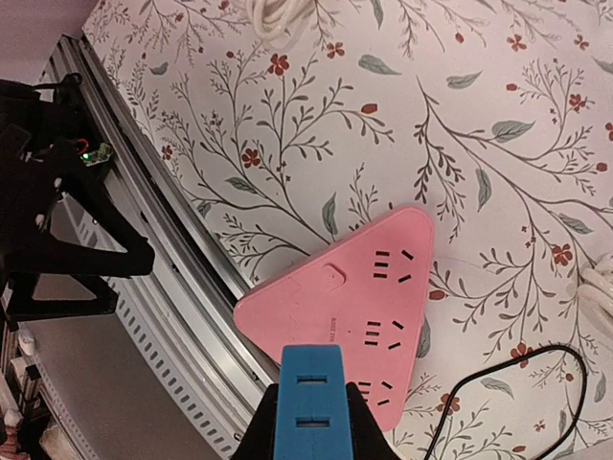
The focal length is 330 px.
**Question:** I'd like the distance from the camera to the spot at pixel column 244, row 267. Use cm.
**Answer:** 25.2 cm

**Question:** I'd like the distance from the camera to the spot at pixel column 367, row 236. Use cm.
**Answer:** 18.1 cm

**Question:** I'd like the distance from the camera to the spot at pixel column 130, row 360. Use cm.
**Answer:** 31.4 cm

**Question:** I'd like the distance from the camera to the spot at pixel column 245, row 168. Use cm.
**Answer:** 24.7 cm

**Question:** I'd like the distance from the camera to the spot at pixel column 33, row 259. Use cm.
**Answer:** 9.8 cm

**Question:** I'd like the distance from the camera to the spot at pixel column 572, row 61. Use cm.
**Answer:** 15.5 cm

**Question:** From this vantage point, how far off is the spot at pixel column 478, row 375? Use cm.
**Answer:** 19.1 cm

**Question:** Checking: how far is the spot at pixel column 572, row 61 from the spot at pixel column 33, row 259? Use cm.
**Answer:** 32.5 cm

